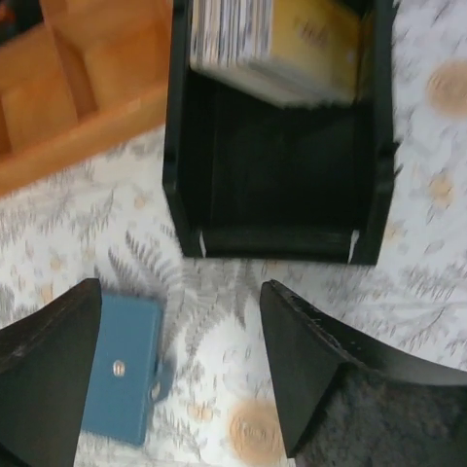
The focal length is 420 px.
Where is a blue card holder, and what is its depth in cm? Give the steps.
Location: (130, 381)
Edges: (120, 440), (143, 299)
Size in the image = sqrt((143 - 120)^2 + (440 - 299)^2) = 143 px
Physical size: about 10.1 cm
Distance = focal length * physical size / size in the image = 420 * 10.1 / 143 = 29.7 cm
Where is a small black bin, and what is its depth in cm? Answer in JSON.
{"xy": [279, 174], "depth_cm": 29.6}
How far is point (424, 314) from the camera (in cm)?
26.5
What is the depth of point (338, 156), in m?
0.285
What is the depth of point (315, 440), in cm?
8.7
